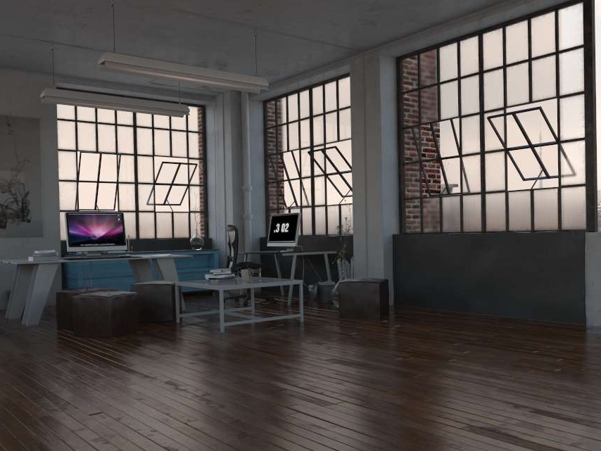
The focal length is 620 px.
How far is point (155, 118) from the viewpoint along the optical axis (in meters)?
10.2

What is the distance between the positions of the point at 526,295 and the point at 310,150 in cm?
424

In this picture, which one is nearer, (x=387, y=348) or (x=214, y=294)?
(x=387, y=348)

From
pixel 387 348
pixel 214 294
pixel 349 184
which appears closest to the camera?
pixel 387 348

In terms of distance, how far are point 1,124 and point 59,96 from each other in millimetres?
1606

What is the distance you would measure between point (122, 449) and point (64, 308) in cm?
407

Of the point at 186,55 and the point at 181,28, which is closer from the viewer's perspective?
the point at 181,28

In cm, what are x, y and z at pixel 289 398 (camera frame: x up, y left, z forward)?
(-98, 6, 350)

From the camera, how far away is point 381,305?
6.75 metres

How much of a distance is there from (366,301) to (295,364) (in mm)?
2419

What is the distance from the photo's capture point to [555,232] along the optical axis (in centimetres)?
616

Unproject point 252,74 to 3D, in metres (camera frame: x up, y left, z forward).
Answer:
(2.18, 0.69, 9.14)

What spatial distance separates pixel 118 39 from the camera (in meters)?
7.42

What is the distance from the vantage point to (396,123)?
803 cm

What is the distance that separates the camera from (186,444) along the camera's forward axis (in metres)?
2.76

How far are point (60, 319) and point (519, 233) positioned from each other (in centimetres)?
485

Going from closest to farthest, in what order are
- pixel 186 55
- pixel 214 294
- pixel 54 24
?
pixel 54 24
pixel 186 55
pixel 214 294

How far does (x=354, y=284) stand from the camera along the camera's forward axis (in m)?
6.79

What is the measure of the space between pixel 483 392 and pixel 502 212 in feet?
12.0

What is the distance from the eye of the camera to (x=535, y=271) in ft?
20.8

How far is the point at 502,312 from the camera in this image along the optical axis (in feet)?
21.8

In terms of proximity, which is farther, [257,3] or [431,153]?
[431,153]

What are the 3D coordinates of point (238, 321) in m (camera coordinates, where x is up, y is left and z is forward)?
(-0.94, 0.61, 6.08)
